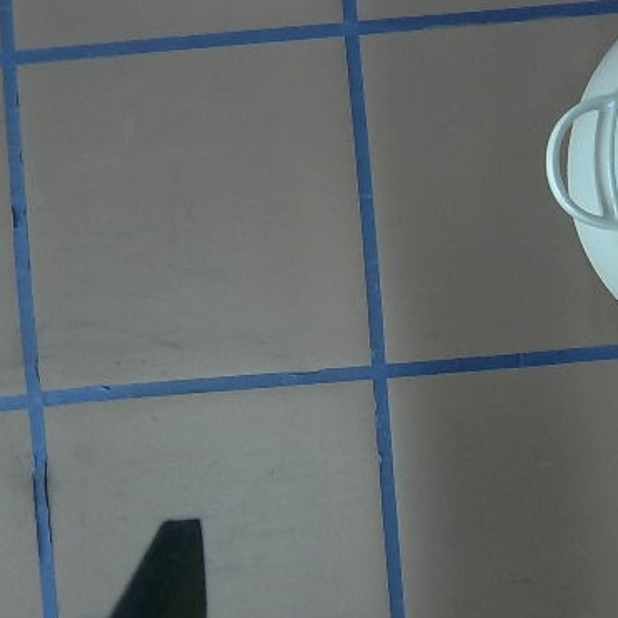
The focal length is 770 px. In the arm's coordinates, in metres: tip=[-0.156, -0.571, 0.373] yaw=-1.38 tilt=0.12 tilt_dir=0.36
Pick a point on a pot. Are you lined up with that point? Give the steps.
Pot: at (603, 257)
Going straight down, the gripper lands at: (402, 347)
Gap right in the image: about 0.121 m
Gap up in the image: about 0.060 m
Image right, in the arm's axes = (cos(yaw), sin(yaw)) = (cos(-1.38), sin(-1.38)) = (0.190, -0.982)
Image up, in the arm's axes = (-sin(yaw), cos(yaw)) = (0.982, 0.190)
Move = gap right * image right + gap up * image up = 0.121 * (0.190, -0.982) + 0.060 * (0.982, 0.190) = (0.082, -0.107) m
Target = tip + move = (-0.156, -0.571) + (0.082, -0.107) = (-0.074, -0.678) m
Length of the move = sqrt(0.082^2 + (-0.107)^2) = 0.135 m
Lined up (within 0.02 m)? 0.135 >= 0.02, so no
